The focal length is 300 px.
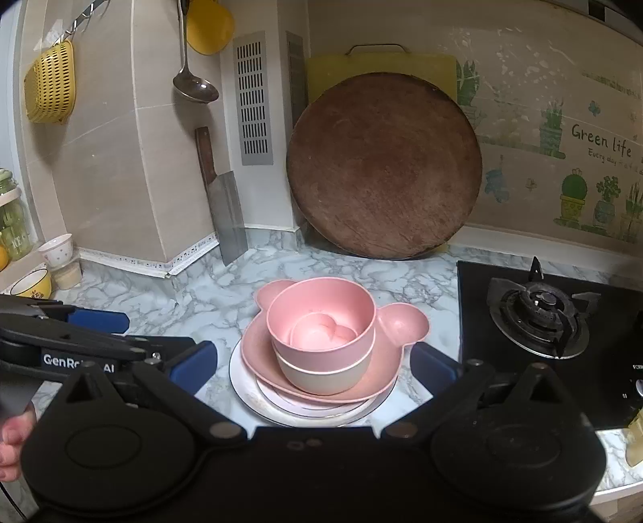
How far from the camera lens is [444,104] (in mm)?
427

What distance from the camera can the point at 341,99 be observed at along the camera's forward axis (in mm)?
472

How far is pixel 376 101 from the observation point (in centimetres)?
45.9

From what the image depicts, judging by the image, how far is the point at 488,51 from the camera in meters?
0.428

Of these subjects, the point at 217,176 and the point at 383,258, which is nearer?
the point at 217,176

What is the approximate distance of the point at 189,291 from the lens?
21.72 inches

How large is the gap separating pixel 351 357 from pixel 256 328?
0.511 ft

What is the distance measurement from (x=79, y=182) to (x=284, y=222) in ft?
1.684

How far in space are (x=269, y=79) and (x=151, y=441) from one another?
629 millimetres

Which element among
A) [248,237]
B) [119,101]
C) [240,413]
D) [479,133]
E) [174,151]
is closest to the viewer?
[240,413]

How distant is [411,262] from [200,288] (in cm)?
43.8

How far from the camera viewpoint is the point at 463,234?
25.65 inches

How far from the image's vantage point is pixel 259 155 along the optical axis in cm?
60.0

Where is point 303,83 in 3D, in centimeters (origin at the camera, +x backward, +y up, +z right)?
(-57.2, 42.2, -2.7)

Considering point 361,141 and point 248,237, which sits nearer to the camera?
point 361,141

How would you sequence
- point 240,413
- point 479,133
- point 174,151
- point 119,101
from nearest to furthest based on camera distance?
point 240,413 → point 119,101 → point 174,151 → point 479,133

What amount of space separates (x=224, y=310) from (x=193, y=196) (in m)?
0.236

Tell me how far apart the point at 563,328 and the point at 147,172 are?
2.366 ft

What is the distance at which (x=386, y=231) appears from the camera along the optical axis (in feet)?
1.944

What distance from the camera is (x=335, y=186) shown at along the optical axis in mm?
568

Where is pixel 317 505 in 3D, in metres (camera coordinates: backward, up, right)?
(-0.038, -0.038, 0.000)

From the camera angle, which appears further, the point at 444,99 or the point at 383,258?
the point at 383,258

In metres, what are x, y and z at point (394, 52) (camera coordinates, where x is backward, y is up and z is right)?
(-0.479, 0.456, 0.162)
